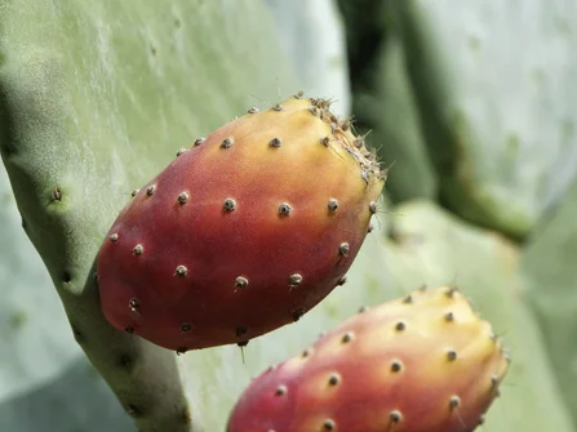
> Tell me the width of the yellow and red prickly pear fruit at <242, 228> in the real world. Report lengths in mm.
around 46mm
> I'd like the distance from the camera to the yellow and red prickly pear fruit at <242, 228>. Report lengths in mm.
around 444mm
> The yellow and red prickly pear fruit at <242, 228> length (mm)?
around 72mm
